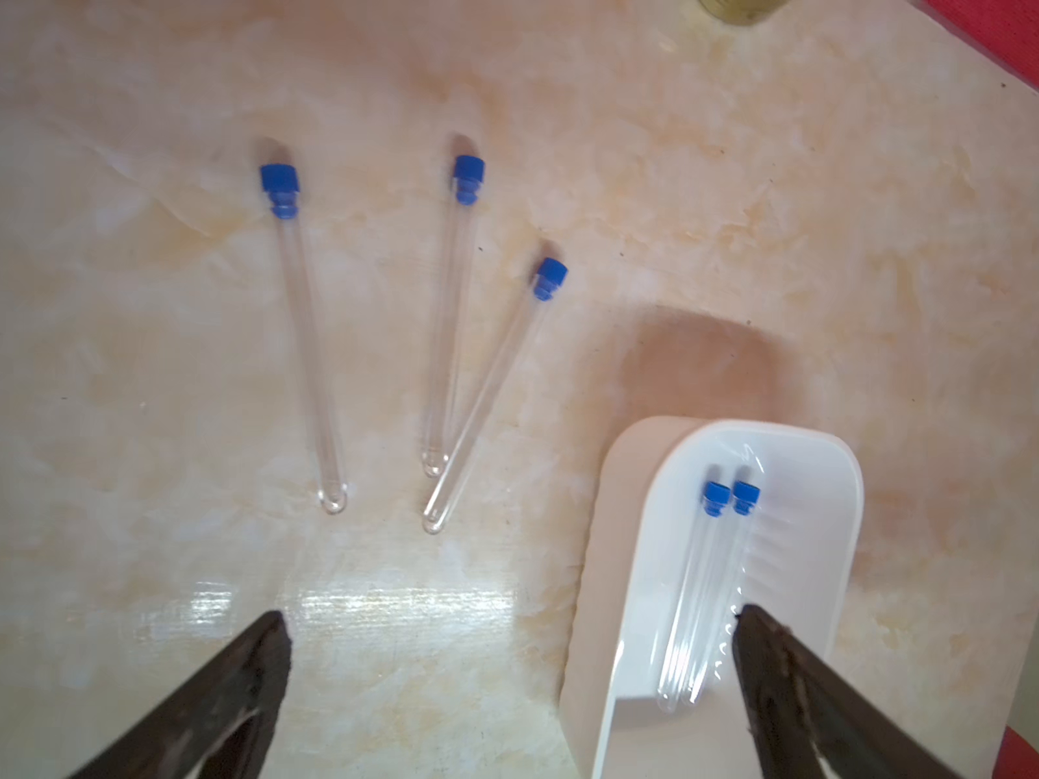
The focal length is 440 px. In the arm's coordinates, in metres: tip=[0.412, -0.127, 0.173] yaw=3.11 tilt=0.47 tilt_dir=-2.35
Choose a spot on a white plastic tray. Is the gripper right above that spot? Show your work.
White plastic tray: at (626, 739)
Spot straight below the gripper: (412, 441)
Error right in the image ≈ 0.148 m
Error up in the image ≈ -0.223 m
Image right, in the arm's axes = (cos(yaw), sin(yaw)) = (cos(3.11), sin(3.11)) = (-1.000, 0.032)
Image up, in the arm's axes = (-sin(yaw), cos(yaw)) = (-0.032, -1.000)
Move = error right × image right + error up × image up = 0.148 × (-1.000, 0.032) + (-0.223) × (-0.032, -1.000) = (-0.141, 0.228) m
Target = tip + move = (0.412, -0.127) + (-0.141, 0.228) = (0.271, 0.101) m
Length of the move = √((-0.141)² + 0.228²) = 0.268 m
Lined up (within 0.02 m)? 0.268 ≥ 0.02, so no
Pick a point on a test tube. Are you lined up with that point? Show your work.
Test tube: at (549, 277)
Spot straight below the gripper: (412, 441)
Error right in the image ≈ 0.076 m
Error up in the image ≈ 0.085 m
Image right, in the arm's axes = (cos(yaw), sin(yaw)) = (cos(3.11), sin(3.11)) = (-1.000, 0.032)
Image up, in the arm's axes = (-sin(yaw), cos(yaw)) = (-0.032, -1.000)
Move = error right × image right + error up × image up = 0.076 × (-1.000, 0.032) + 0.085 × (-0.032, -1.000) = (-0.079, -0.083) m
Target = tip + move = (0.412, -0.127) + (-0.079, -0.083) = (0.333, -0.210) m
Length of the move = √((-0.079)² + (-0.083)²) = 0.115 m
Lined up (within 0.02 m)? 0.115 ≥ 0.02, so no
